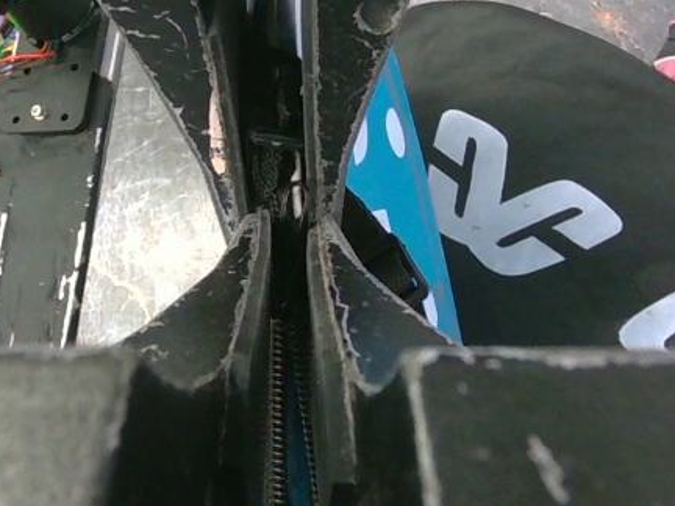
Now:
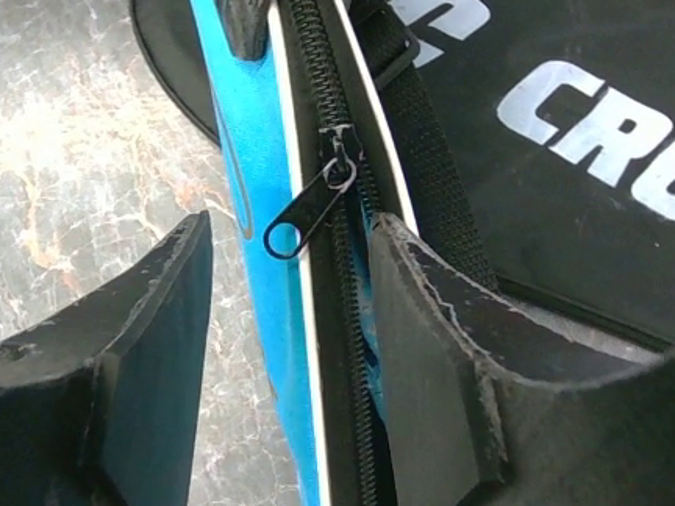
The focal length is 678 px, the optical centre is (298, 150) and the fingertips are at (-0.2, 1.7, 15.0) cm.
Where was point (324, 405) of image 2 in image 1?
out of view
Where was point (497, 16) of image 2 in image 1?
[630, 230]
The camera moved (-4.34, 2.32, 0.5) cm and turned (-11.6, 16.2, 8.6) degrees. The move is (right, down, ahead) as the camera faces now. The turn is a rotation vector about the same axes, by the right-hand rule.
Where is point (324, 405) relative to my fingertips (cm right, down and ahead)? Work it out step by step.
Same point in image 1: out of view, so can't triangulate
Depth ≈ 14.0 cm
Right of the camera = (x − centre x) × depth / focal length = (324 − 298) × 14.0 / 678 = 0.5 cm
Down from the camera = (y − centre y) × depth / focal length = (405 − 150) × 14.0 / 678 = 5.3 cm
From the fingertips = (right, down, depth) − fingertips = (0.5, 5.3, 14.0) − (-0.2, 1.7, 15.0) = (0.7, 3.6, -1.0) cm
Is that point where the fingertips would close? maybe
